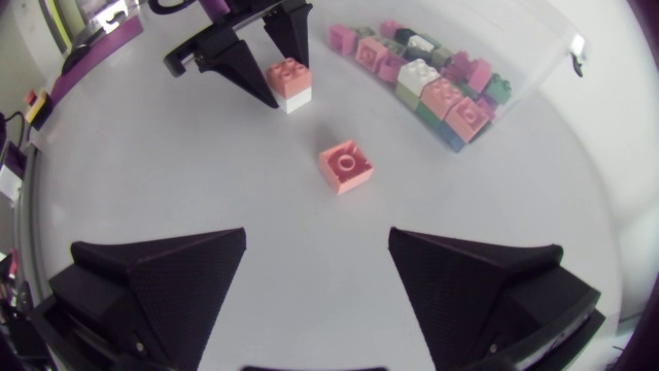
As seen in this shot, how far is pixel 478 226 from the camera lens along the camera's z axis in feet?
0.594

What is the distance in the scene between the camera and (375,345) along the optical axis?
0.134 meters

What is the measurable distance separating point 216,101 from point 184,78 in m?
0.081

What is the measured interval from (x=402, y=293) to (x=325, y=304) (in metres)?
0.059

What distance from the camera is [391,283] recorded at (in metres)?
0.158

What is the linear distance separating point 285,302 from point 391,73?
249 millimetres

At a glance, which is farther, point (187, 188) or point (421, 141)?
point (421, 141)

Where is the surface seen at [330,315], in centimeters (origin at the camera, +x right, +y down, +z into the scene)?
(0.7, 10.2, 14.6)

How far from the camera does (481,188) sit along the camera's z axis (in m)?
0.200

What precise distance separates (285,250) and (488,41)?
0.576 metres

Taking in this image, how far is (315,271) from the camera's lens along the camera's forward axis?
16.1 centimetres

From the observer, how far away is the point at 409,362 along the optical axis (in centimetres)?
12.6

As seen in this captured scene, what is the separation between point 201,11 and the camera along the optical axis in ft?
1.217

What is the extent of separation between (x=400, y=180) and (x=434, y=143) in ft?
0.210

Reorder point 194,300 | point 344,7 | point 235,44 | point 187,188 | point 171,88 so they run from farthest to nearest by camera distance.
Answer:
point 171,88 > point 344,7 > point 187,188 > point 235,44 > point 194,300

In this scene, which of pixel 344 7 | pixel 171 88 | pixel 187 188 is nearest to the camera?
pixel 187 188

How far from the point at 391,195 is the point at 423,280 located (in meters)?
0.125

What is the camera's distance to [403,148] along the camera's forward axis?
21.6 centimetres

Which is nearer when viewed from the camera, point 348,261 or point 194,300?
point 194,300

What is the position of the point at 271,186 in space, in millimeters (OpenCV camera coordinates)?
(-40, 10, 191)

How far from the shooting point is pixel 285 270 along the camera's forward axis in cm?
16.0

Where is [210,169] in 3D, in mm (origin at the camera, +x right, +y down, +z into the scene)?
(-99, -4, 195)

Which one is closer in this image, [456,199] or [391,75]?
[456,199]
